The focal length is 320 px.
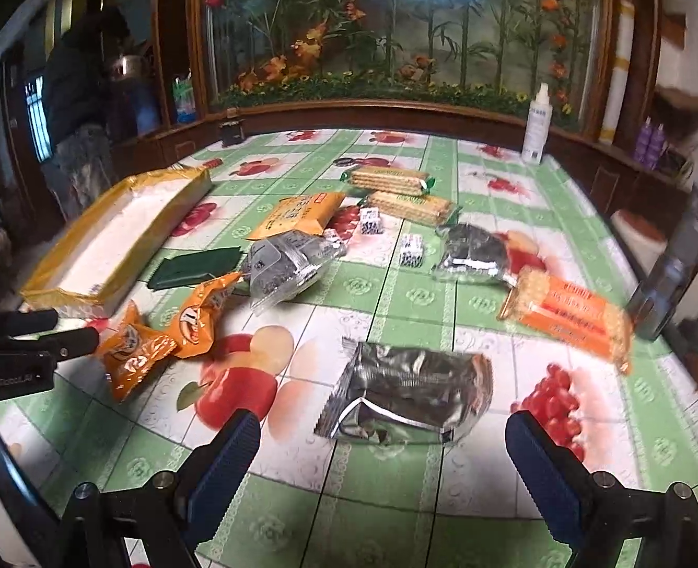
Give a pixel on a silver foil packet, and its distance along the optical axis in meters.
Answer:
[415, 391], 0.162 meters

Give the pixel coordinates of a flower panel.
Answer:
[399,30]

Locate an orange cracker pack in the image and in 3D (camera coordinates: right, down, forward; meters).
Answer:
(566, 313), at (0.165, 0.018, 0.204)

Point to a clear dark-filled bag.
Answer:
(289, 265)

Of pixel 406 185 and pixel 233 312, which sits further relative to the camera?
pixel 406 185

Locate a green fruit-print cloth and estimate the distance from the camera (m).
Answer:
(373, 527), 0.126 m

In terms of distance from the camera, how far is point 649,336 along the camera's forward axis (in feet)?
0.630

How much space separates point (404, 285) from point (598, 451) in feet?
0.652

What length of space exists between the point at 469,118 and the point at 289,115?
30.98 inches

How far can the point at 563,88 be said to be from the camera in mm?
1004

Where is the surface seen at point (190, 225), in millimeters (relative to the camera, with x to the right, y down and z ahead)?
(-207, -80, 380)

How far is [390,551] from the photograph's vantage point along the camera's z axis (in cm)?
11.5

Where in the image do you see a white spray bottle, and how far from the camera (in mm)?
(537, 124), 491 mm

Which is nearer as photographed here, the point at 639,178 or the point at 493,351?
the point at 493,351

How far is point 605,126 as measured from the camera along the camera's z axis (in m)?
1.009

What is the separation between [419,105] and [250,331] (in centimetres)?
127.3

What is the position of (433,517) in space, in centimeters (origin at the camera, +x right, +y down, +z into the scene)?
(4.1, 11.7, 12.7)

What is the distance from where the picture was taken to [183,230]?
373 millimetres

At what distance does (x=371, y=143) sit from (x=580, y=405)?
585 mm

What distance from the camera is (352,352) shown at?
8.47 inches

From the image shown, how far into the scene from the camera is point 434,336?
0.222 metres

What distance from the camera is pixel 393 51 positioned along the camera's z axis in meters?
1.124

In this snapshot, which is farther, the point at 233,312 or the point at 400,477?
the point at 233,312
